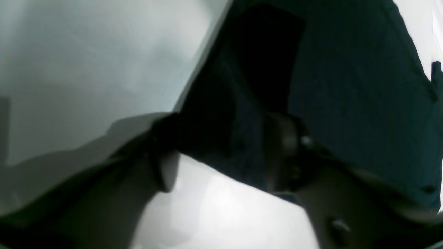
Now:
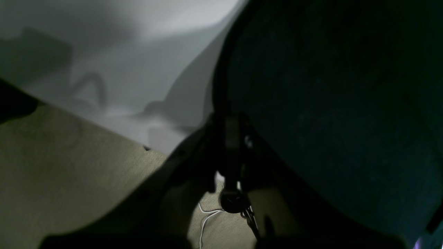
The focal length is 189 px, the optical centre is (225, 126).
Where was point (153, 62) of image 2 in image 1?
out of view
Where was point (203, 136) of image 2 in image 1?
on the gripper
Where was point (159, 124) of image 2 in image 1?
out of view
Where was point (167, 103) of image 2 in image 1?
out of view
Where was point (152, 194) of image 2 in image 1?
on the gripper
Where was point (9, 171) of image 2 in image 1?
out of view
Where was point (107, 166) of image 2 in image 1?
out of view
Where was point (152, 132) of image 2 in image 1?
out of view
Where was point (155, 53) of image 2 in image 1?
out of view
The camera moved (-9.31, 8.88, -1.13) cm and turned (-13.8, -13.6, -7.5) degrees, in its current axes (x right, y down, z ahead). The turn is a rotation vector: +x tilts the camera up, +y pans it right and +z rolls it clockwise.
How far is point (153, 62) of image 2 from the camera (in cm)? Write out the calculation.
Match in image 1: out of view, so can't triangulate
Depth by eye ≈ 12.0 cm
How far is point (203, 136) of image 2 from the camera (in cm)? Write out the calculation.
Match in image 1: it moves with the camera, so can't triangulate
Depth by eye ≈ 9.5 cm
